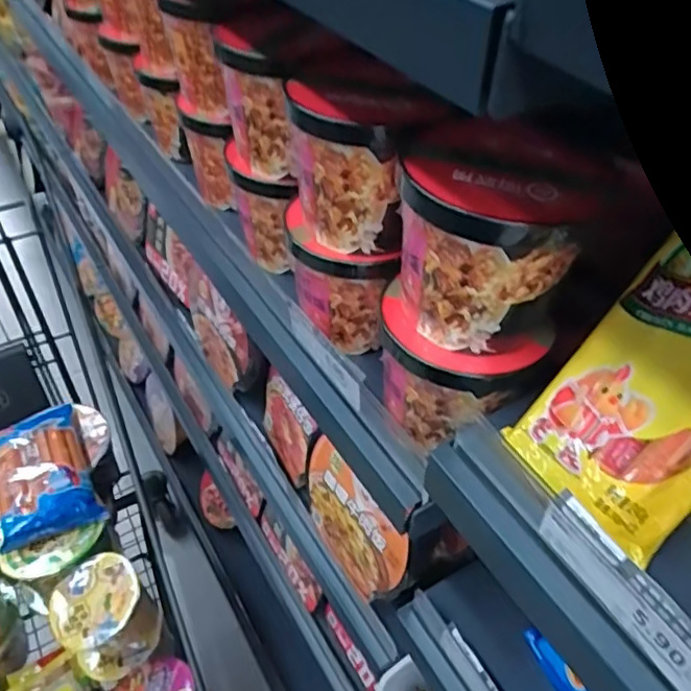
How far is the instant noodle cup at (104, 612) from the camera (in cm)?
75.7
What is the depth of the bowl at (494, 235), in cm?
35.5
